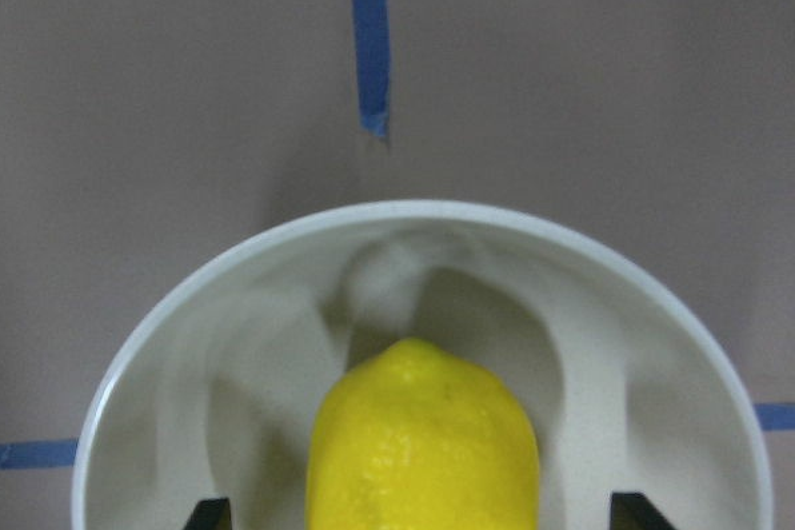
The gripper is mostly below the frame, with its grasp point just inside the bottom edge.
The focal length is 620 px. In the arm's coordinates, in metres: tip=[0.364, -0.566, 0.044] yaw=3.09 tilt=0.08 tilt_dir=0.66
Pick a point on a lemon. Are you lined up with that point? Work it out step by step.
Lemon: pixel (423, 486)
Going straight down, the gripper lands at: (416, 509)
Error right in the picture: about 0.001 m
Error up in the picture: about 0.012 m
Picture right, in the arm's axes = (cos(yaw), sin(yaw)) = (cos(3.09), sin(3.09)) = (-0.999, 0.052)
Picture up, in the arm's axes = (-sin(yaw), cos(yaw)) = (-0.052, -0.999)
Move = error right * picture right + error up * picture up = 0.001 * (-0.999, 0.052) + 0.012 * (-0.052, -0.999) = (-0.002, -0.012) m
New position = tip + move = (0.364, -0.566) + (-0.002, -0.012) = (0.362, -0.578) m
Distance to move = sqrt((-0.002)^2 + (-0.012)^2) = 0.012 m
Lined up (within 0.02 m)? 0.012 < 0.02, so yes
